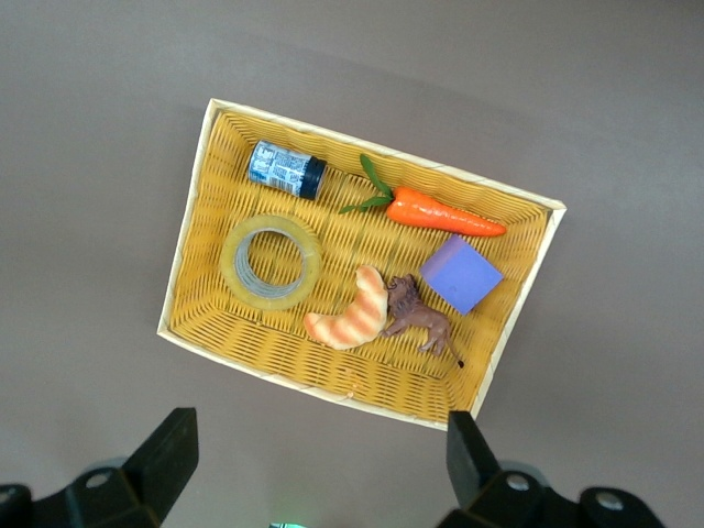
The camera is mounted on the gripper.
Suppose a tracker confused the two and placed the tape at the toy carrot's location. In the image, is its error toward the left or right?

right

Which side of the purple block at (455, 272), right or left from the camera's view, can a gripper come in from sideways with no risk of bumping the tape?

right

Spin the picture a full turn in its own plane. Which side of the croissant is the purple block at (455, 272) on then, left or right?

right

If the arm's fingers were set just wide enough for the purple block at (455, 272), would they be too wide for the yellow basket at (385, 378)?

no

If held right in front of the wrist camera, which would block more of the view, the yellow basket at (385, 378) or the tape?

the yellow basket

